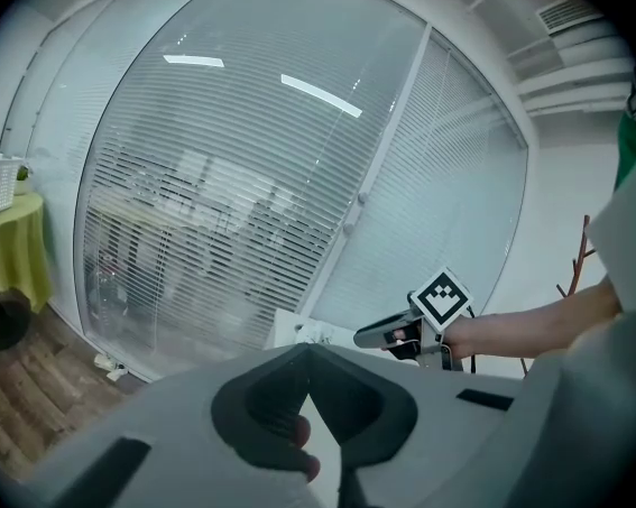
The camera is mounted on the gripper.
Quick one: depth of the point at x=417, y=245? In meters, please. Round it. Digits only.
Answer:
0.62
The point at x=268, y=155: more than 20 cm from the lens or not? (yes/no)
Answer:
Yes
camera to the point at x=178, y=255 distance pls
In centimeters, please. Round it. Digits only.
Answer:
45
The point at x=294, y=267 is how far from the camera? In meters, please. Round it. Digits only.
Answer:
0.53
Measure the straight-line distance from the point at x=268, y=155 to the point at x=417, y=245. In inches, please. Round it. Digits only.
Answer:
24
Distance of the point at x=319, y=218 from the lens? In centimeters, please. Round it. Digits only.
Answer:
52
